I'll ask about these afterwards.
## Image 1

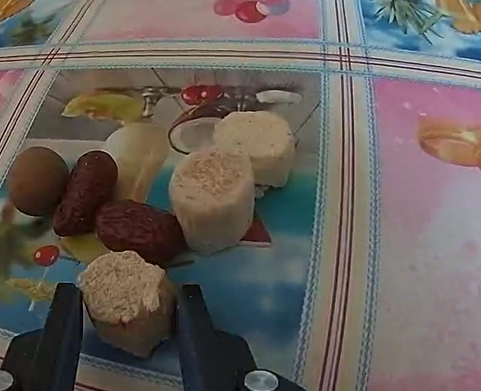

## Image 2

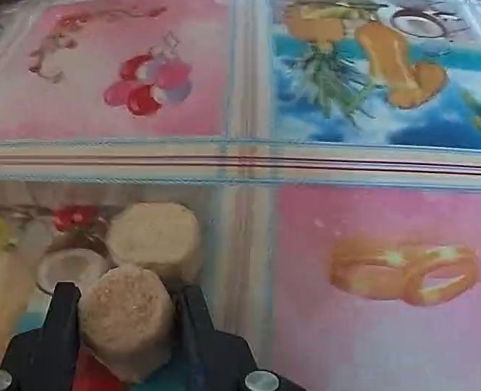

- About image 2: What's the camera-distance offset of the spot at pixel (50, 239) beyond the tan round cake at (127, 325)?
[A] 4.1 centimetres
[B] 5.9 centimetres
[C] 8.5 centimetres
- A
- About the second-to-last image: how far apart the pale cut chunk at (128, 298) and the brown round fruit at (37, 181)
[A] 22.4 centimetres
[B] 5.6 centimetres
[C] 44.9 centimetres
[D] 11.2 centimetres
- B
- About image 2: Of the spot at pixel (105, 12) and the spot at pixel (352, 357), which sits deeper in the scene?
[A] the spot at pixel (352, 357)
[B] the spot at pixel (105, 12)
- B
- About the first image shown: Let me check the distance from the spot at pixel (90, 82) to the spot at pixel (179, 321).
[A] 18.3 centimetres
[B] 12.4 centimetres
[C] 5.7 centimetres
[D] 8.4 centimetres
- B
